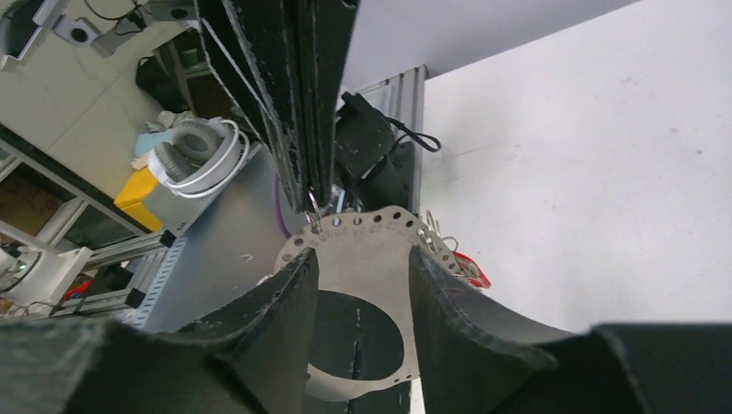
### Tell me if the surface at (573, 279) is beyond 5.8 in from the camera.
Yes.

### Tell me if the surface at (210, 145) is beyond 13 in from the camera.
Yes.

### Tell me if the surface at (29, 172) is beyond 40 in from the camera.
Yes.

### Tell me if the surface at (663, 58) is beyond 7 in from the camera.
Yes.

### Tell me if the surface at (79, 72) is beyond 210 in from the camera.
No.

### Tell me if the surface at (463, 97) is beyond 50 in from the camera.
No.

